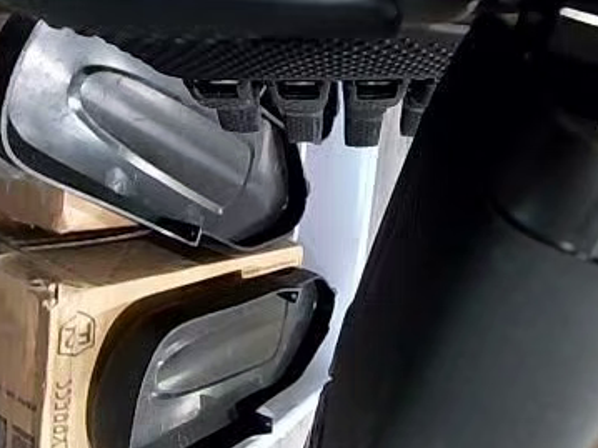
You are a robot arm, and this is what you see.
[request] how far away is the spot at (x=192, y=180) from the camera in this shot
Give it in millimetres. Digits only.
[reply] 416
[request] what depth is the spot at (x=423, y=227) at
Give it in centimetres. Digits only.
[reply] 7.3
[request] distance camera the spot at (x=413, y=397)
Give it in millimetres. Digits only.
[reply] 81
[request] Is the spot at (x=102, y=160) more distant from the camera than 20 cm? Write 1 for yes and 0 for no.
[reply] 1
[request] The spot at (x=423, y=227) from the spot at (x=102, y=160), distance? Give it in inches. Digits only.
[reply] 12.6
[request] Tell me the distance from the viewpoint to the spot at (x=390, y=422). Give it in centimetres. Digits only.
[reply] 8.5
